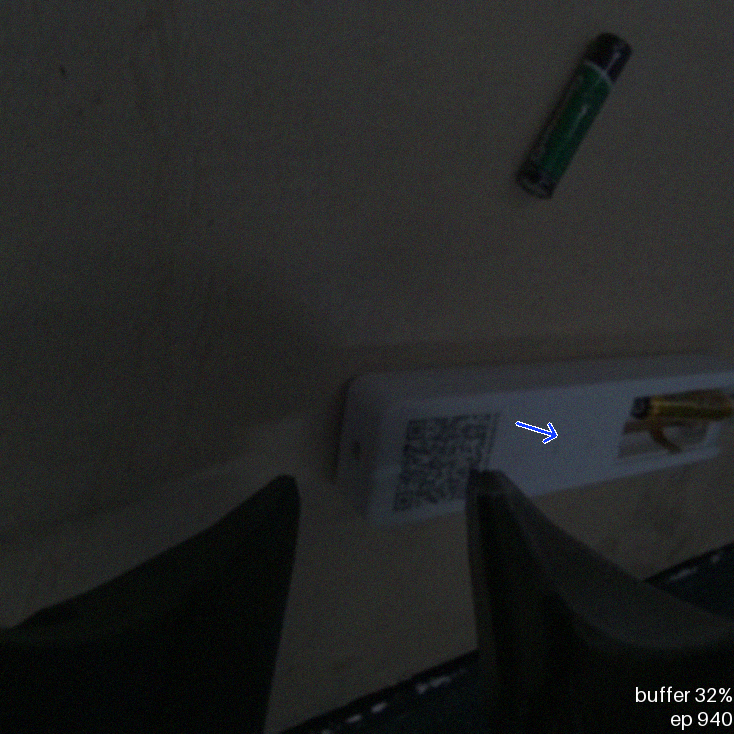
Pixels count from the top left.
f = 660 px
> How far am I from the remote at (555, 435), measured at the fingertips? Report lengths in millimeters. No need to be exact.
59 mm
